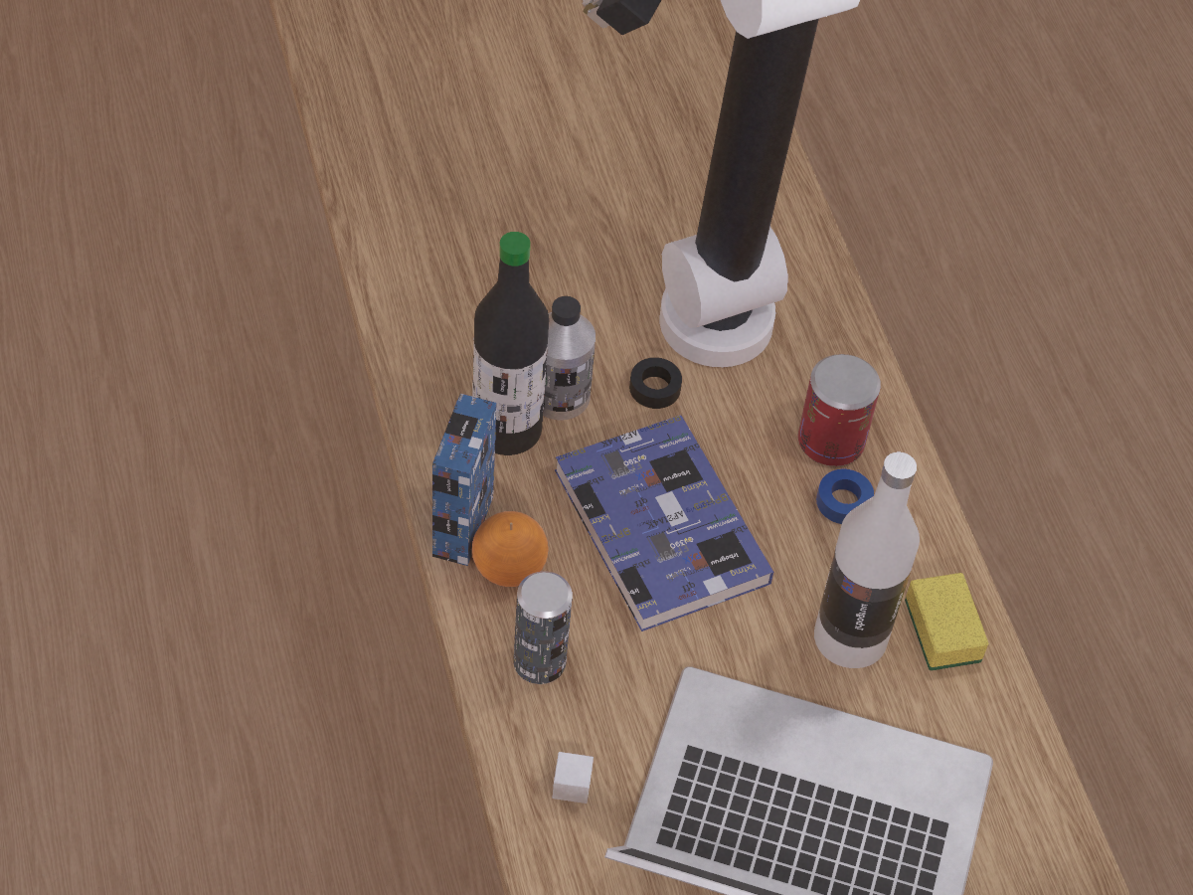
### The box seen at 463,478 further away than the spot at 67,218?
No

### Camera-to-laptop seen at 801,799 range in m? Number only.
2.15

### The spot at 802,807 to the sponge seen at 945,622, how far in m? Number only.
0.25

